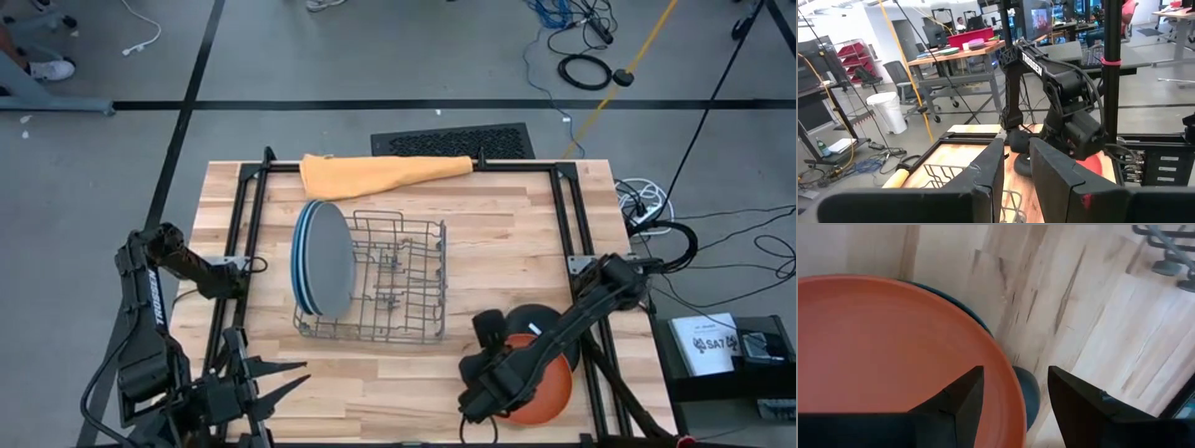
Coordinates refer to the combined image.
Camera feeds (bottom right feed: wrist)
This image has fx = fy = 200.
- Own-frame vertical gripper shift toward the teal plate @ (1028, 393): down
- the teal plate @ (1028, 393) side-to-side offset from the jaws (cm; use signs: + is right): +2.2
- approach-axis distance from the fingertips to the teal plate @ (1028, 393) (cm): 7.7
